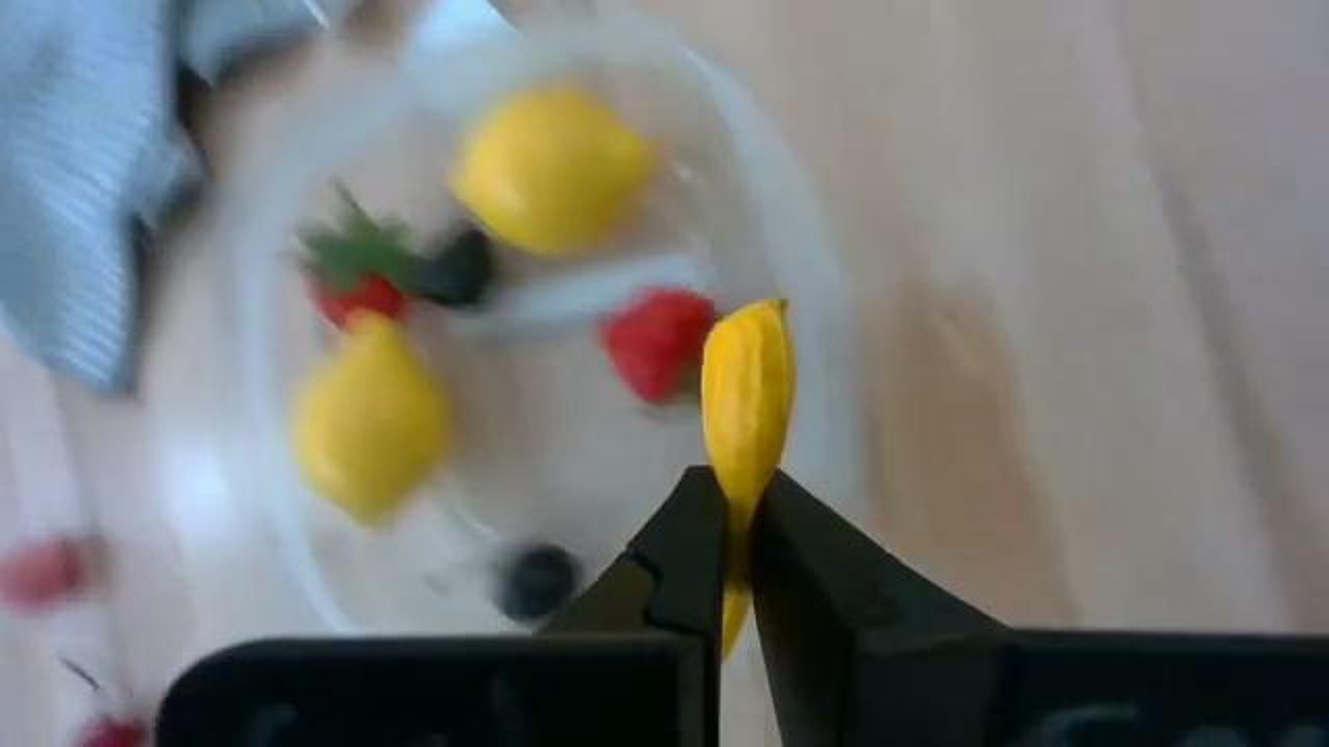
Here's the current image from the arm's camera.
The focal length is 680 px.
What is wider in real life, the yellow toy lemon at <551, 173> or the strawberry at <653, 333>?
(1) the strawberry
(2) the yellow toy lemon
(2)
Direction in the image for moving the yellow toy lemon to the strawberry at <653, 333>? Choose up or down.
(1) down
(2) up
(1)
